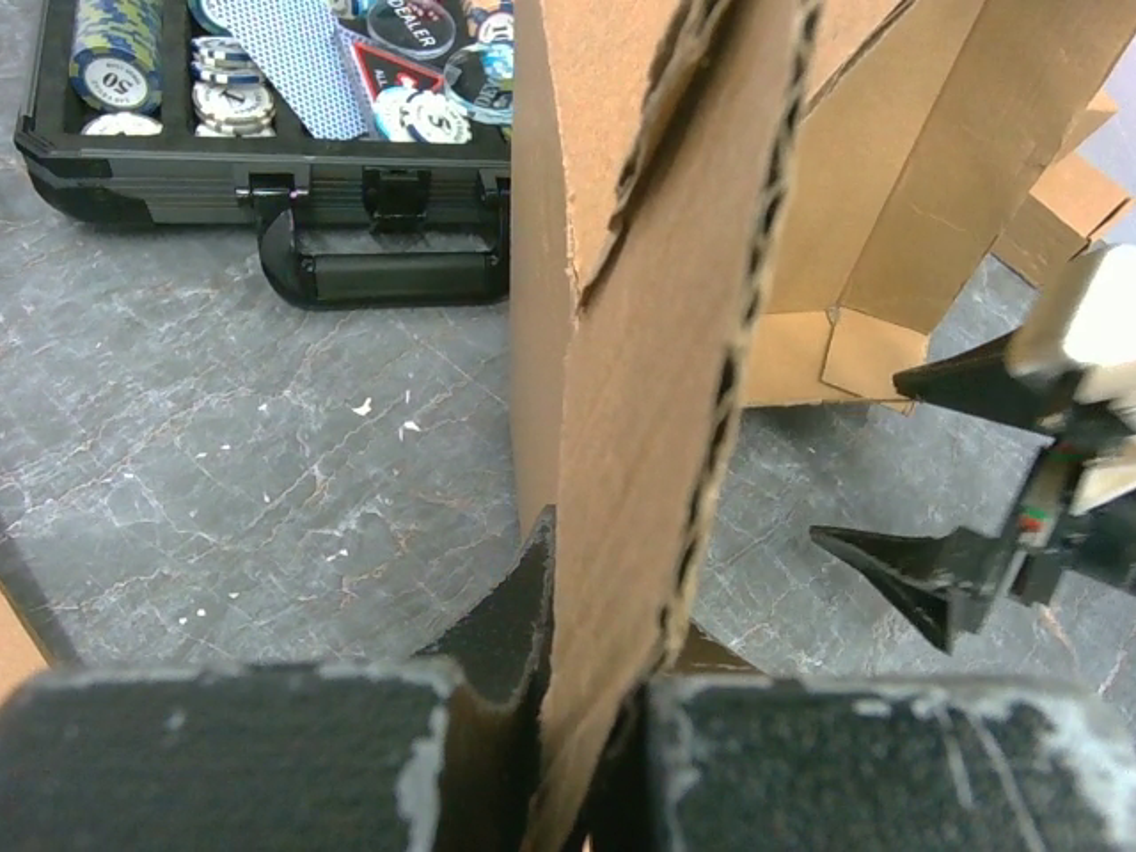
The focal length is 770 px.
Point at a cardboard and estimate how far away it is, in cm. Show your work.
Location: (1074, 205)
Edges: (1020, 276), (1101, 172)
Size in the image = √((1101 − 1020)² + (276 − 172)²) = 132 px
Physical size ≈ 10.3 cm
Depth = focal length × physical size / size in the image = 770 × 10.3 / 132 = 60.1 cm
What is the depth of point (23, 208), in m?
0.387
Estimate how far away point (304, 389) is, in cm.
37.5
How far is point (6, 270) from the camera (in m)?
0.367
